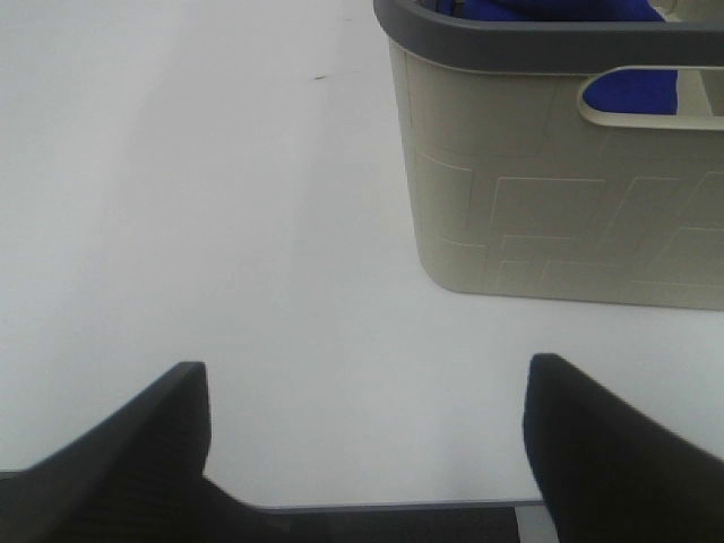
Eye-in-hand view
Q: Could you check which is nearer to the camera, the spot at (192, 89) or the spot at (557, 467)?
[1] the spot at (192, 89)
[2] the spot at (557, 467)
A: 2
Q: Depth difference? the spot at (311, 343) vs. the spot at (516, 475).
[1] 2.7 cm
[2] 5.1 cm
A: 2
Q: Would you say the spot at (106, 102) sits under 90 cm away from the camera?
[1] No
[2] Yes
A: 2
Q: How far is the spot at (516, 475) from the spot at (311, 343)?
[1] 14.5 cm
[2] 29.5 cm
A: 1
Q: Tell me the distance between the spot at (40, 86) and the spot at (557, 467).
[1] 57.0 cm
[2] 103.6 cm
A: 1
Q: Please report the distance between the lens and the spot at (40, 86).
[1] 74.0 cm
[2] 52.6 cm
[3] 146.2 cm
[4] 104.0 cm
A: 2
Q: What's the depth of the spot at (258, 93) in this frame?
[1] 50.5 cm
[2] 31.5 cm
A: 1
